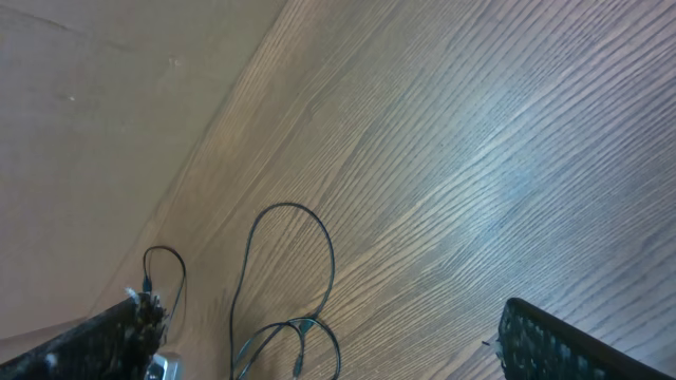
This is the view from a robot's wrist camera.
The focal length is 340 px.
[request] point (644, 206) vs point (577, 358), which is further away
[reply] point (644, 206)
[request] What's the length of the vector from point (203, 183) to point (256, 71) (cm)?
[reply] ~23.7 cm
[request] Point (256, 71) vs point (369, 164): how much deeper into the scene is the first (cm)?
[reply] ~11.2 cm
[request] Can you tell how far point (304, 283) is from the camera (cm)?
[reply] ~53.1 cm
